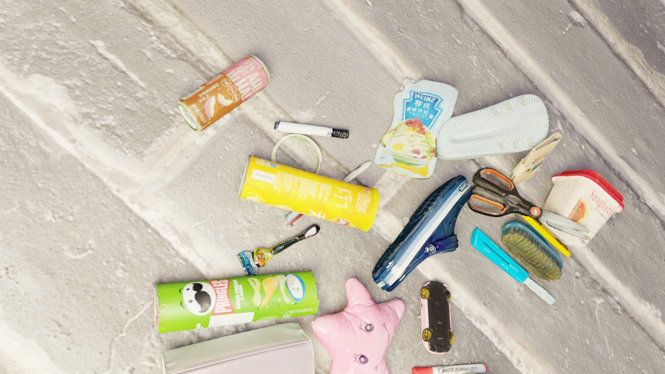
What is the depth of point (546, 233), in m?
0.913
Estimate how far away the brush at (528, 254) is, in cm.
91.2
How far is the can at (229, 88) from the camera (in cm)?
75.2
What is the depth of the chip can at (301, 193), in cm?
74.9
